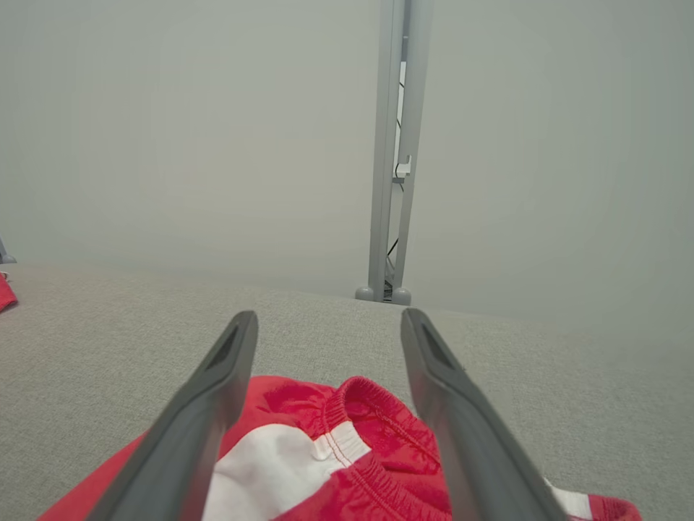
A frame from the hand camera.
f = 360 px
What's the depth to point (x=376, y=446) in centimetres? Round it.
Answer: around 20 centimetres
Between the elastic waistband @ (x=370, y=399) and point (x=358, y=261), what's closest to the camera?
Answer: the elastic waistband @ (x=370, y=399)
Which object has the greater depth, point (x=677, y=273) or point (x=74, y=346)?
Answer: point (x=677, y=273)
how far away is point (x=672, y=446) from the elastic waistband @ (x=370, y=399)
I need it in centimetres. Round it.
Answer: around 22 centimetres
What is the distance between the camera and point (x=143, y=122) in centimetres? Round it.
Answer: around 67 centimetres
